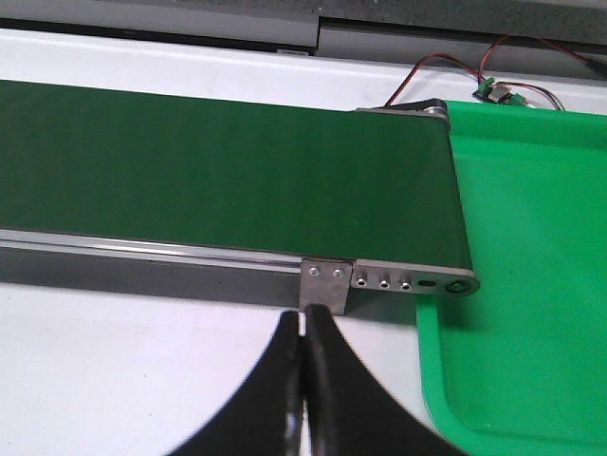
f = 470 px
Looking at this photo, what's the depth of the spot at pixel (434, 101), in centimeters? 39.8 centimeters
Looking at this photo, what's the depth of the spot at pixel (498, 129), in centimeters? 45.9 centimeters
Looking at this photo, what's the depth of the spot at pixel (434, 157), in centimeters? 35.5 centimeters
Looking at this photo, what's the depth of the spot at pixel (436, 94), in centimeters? 51.4 centimeters
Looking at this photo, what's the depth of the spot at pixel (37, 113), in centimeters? 36.3 centimeters
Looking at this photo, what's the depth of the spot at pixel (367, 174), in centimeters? 34.2 centimeters
